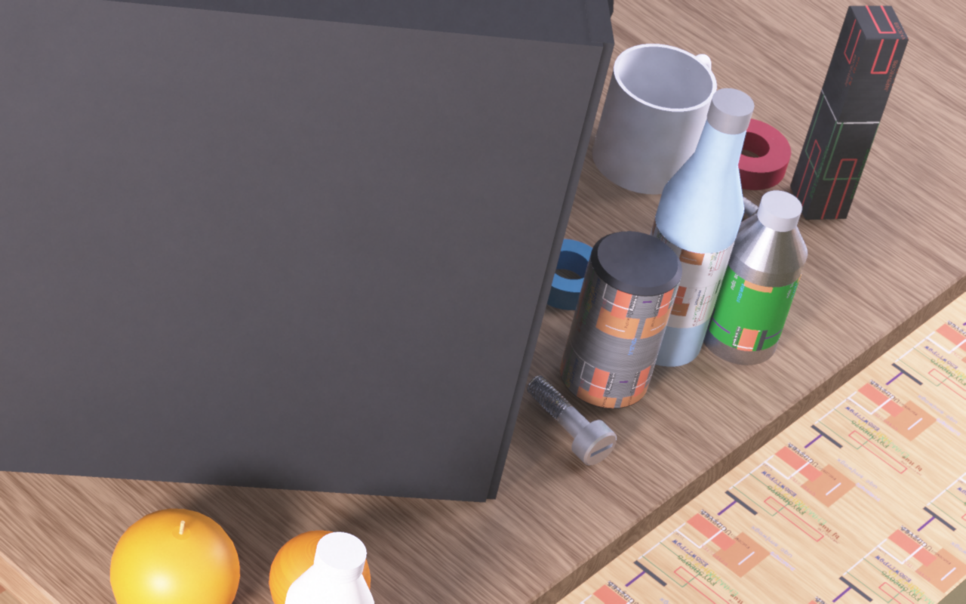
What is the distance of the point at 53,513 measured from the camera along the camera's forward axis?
6.416 ft

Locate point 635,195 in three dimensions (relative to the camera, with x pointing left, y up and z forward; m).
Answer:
(-0.120, 0.084, 2.301)

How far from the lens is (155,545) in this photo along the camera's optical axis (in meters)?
1.85

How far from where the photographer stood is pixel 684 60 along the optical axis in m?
2.31

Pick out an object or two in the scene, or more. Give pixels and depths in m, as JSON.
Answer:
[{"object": "bolt", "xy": [583, 432], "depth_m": 2.061}, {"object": "can", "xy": [620, 319], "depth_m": 2.056}]

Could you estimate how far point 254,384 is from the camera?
1935mm

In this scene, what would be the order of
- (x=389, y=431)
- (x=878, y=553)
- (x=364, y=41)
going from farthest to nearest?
(x=878, y=553), (x=389, y=431), (x=364, y=41)

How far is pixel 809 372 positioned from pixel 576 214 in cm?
22.7

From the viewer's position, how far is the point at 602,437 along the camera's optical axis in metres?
2.06

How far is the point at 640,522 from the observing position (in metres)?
2.05

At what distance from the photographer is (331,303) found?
1.89 m

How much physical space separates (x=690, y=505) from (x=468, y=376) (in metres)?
1.13

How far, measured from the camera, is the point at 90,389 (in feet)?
6.32

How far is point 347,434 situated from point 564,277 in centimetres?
30.6

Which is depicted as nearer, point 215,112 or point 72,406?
point 215,112

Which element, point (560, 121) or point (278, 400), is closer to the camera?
point (560, 121)

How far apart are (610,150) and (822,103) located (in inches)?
6.67

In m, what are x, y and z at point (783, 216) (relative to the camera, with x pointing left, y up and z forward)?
(-0.216, 0.062, 2.101)
